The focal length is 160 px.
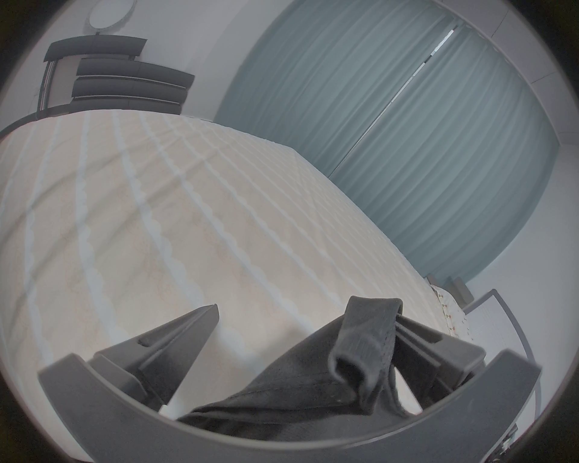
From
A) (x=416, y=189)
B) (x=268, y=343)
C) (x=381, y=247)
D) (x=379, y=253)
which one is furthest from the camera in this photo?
(x=416, y=189)

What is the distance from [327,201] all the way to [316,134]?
962mm

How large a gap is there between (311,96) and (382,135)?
2.300 feet

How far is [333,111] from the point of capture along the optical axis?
3.573ft

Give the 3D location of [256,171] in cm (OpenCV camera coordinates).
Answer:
(-8.8, -15.9, 39.6)

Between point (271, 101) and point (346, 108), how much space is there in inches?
29.63

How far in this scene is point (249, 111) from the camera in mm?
1417

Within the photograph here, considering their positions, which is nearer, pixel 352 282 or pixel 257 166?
pixel 352 282

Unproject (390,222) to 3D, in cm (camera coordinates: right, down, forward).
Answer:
(85.2, -8.2, 118.3)

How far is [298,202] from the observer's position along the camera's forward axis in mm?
414

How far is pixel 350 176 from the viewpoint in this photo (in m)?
1.219

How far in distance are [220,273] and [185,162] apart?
231 mm

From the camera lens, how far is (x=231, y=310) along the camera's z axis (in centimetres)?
13.8

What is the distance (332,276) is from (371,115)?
1354 mm

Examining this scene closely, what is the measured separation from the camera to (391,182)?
3.566 feet

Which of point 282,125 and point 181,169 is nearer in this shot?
point 181,169

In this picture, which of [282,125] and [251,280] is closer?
[251,280]

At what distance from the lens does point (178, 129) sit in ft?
1.042

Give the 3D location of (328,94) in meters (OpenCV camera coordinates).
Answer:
(0.334, -1.170, 1.051)

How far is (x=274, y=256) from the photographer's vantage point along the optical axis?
22.5cm

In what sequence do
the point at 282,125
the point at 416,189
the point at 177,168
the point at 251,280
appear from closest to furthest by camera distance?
the point at 251,280 → the point at 177,168 → the point at 416,189 → the point at 282,125

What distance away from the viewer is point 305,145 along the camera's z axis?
1.293 meters

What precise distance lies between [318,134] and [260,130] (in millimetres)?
630
